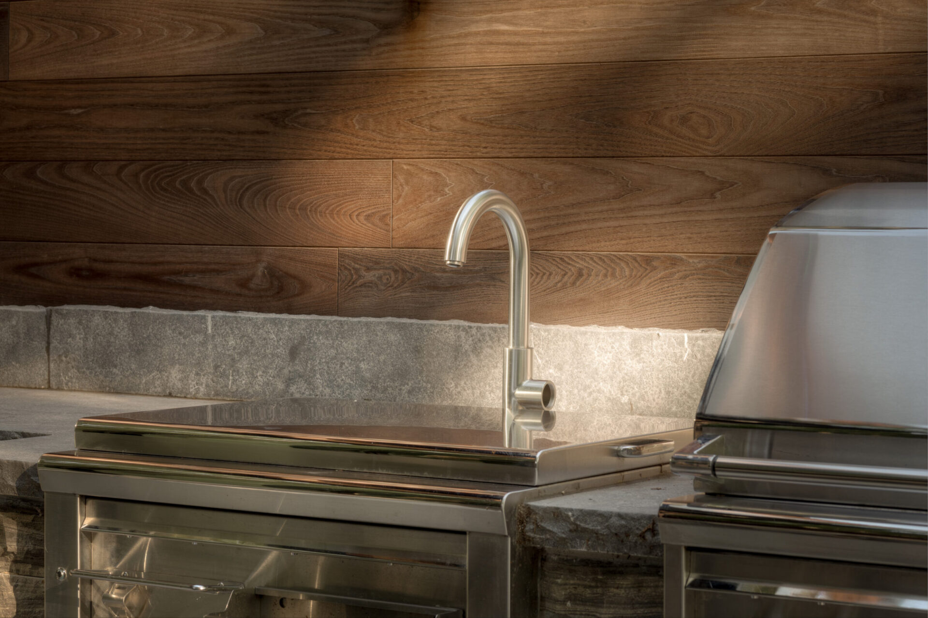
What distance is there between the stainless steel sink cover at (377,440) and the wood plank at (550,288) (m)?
~0.71 metres
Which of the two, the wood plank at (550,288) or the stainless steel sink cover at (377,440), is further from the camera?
the wood plank
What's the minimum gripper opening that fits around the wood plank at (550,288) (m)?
~0.12 metres
